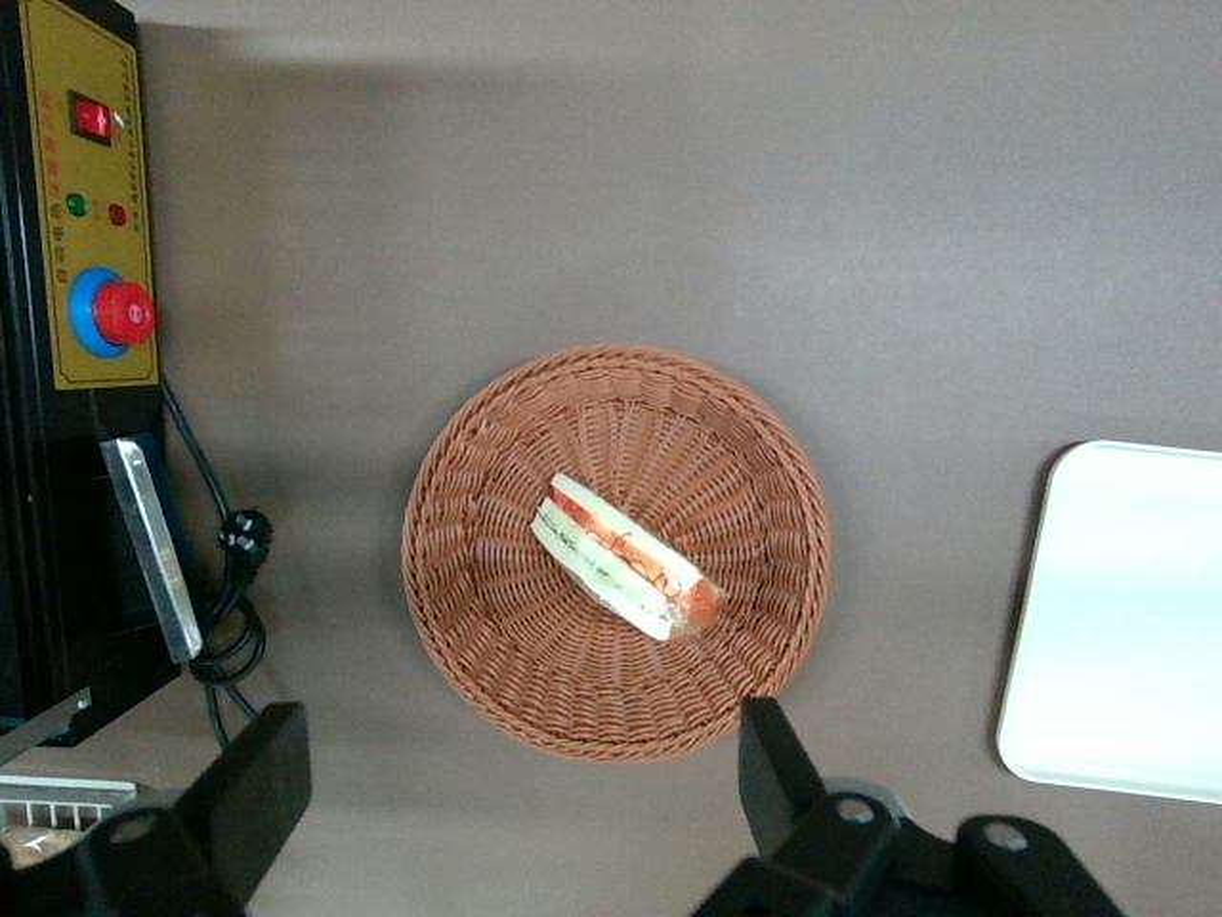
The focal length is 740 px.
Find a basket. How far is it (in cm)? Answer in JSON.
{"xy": [484, 631], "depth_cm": 55.6}
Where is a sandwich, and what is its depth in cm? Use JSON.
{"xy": [627, 558], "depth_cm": 47.6}
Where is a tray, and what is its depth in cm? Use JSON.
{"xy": [1117, 610], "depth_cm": 55.0}
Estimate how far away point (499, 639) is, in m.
0.562
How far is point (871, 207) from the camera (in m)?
0.522
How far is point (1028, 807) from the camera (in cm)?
57.7
